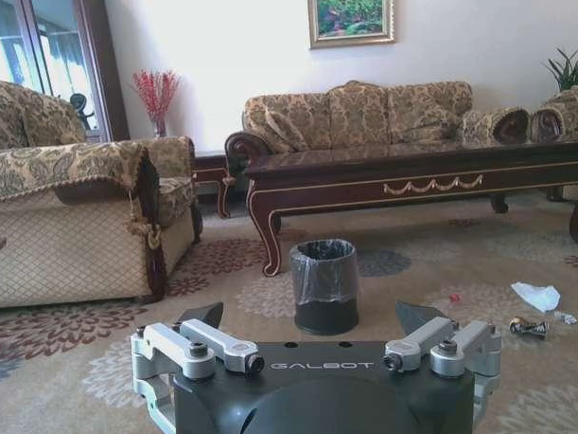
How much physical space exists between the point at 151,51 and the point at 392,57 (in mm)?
2220

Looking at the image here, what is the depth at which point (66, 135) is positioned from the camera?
1879mm

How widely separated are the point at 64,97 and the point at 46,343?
2530mm

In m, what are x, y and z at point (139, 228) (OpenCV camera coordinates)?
(-0.531, 0.043, 1.324)

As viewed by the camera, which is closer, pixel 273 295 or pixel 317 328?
pixel 317 328

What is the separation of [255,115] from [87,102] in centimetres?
142.3

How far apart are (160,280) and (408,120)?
2.523 meters

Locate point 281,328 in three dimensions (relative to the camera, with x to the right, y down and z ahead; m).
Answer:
(-0.026, 0.384, 1.279)

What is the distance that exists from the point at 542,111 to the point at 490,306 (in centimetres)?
200.0

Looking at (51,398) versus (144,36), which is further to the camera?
(144,36)

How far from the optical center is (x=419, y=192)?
1656mm

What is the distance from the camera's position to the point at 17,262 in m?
1.463

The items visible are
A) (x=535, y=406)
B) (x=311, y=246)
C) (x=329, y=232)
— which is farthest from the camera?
(x=329, y=232)

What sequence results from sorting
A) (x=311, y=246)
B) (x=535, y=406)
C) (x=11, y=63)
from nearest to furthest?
(x=535, y=406)
(x=311, y=246)
(x=11, y=63)

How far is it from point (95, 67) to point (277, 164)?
223.4 centimetres

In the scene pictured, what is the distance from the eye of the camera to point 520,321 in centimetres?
110.5

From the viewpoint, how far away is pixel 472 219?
2.374 m

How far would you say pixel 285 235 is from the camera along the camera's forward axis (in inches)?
93.75

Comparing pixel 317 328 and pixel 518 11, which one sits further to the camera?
pixel 518 11

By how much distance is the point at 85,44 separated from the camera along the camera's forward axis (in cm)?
300.3

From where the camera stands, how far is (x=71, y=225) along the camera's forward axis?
144.2 cm

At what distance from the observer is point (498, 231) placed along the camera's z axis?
6.872ft

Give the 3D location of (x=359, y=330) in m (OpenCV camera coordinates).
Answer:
(0.235, 0.376, 1.227)
